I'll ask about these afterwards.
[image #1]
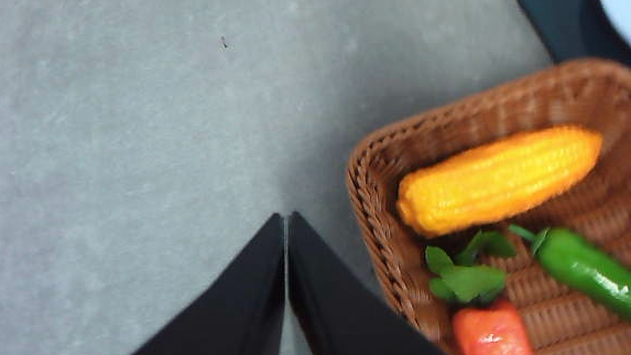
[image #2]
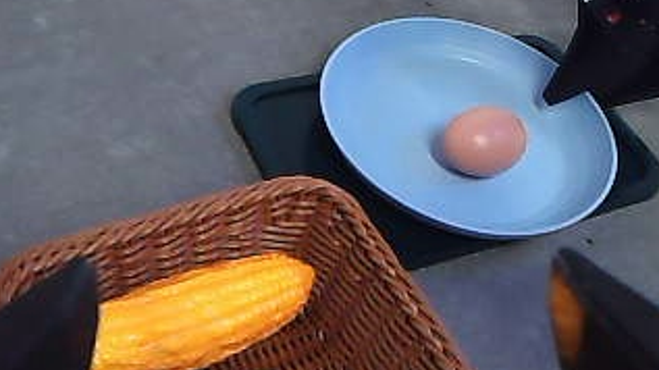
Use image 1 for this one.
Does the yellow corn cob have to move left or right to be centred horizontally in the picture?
left
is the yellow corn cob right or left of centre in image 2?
left
